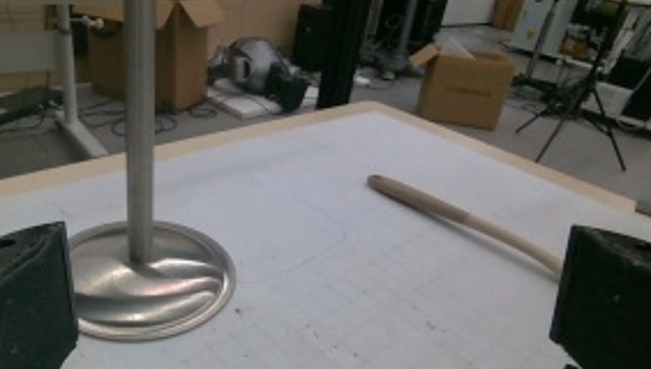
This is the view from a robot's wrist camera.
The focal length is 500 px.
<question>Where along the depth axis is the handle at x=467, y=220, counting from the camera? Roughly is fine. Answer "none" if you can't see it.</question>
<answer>0.5 m</answer>
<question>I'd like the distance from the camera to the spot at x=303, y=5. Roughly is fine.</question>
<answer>3.2 m</answer>
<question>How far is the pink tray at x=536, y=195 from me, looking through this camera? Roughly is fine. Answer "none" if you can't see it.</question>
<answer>none</answer>
